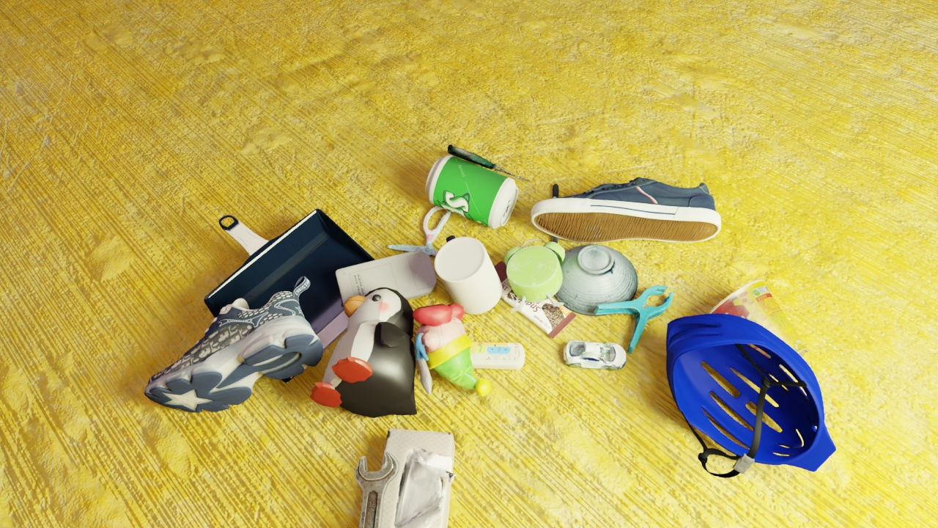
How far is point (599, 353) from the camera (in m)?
0.945
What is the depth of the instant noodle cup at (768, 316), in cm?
92.5
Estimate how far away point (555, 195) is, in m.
1.125
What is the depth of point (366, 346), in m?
0.882
